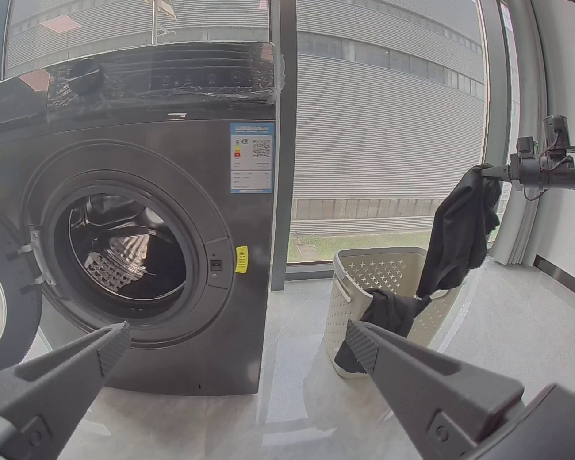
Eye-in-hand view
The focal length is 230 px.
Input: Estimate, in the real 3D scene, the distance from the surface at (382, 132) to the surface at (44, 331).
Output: ~1505 mm
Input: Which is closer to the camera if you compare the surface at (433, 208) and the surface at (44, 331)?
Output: the surface at (44, 331)
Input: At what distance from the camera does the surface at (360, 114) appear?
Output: ~998 mm
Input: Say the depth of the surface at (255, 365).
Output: ~540 mm
